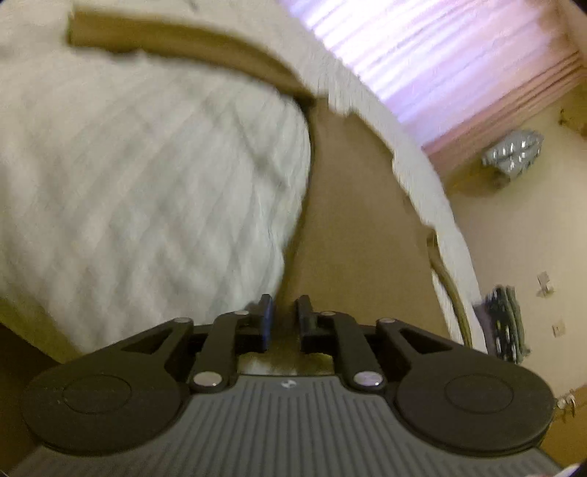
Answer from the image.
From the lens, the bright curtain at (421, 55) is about 1491 mm away.
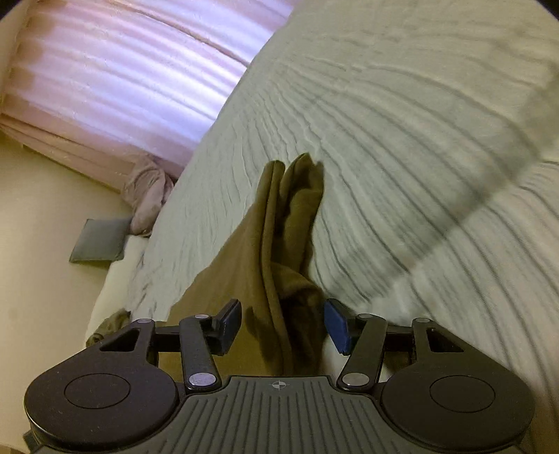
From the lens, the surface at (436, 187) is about 151 mm away.
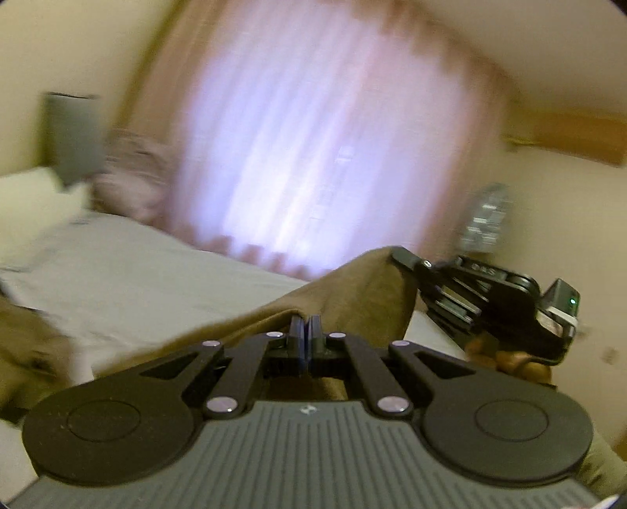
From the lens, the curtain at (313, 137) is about 1786 mm away.
